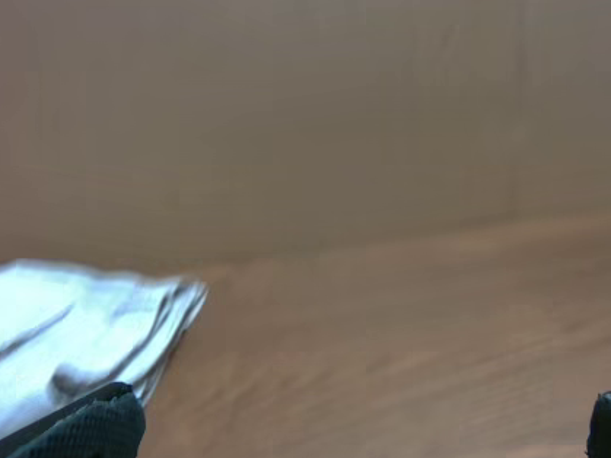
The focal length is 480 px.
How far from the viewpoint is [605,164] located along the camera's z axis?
63.0cm

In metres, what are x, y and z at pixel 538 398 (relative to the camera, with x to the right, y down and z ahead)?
(0.177, 0.129, 0.335)

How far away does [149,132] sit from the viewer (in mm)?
592

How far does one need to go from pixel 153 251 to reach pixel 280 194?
0.181 metres

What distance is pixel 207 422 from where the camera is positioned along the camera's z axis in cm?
37.1

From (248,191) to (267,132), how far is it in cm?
8.0

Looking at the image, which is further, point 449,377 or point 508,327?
point 508,327

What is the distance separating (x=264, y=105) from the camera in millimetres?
584

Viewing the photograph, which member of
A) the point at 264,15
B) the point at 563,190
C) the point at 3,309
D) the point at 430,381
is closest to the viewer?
the point at 430,381

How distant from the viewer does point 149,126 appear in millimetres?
590

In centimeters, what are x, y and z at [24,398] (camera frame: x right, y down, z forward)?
(-17.7, 10.9, 32.2)

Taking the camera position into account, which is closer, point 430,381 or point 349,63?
point 430,381

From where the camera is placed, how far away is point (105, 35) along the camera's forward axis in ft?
1.818

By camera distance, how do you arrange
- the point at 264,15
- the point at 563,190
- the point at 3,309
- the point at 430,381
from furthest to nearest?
the point at 563,190 → the point at 264,15 → the point at 3,309 → the point at 430,381

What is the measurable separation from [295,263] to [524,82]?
37.8 cm

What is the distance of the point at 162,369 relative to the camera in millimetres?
442

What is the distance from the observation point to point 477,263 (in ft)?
1.795

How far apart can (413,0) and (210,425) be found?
0.495m

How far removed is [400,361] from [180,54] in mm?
415

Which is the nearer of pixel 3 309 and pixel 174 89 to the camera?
pixel 3 309

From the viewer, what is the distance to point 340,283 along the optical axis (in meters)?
0.548

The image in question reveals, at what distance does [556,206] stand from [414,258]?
24.7 cm

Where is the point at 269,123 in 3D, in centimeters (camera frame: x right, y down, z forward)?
(-4.2, -12.8, 59.1)
